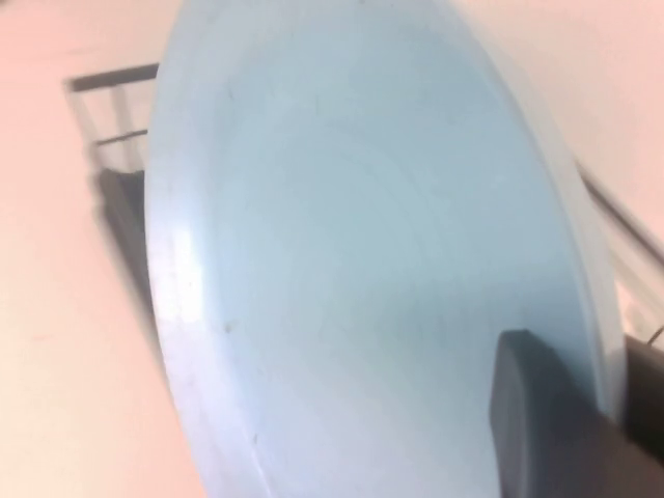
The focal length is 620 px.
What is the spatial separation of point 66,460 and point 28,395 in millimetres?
57

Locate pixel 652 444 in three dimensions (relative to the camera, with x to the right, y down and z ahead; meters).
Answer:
(0.051, 0.029, 0.097)

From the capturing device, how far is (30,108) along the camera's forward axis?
0.605 metres

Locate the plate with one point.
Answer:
(353, 270)

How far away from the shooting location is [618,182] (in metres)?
0.547

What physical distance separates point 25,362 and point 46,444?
0.216 ft

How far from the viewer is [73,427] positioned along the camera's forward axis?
16.92 inches

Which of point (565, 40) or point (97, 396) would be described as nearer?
point (97, 396)

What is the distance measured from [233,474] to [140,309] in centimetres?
29.0

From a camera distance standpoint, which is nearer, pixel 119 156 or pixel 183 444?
pixel 183 444

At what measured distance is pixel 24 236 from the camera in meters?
0.518

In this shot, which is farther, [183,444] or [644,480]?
[183,444]

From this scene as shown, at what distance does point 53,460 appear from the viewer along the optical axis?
417 mm

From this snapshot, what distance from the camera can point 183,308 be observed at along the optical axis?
23.5 cm

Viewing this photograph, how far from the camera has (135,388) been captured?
0.451 meters

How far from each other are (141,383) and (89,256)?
0.124 m

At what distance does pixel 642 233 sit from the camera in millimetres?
538

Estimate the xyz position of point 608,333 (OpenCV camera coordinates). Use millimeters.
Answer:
(47, 13, 105)
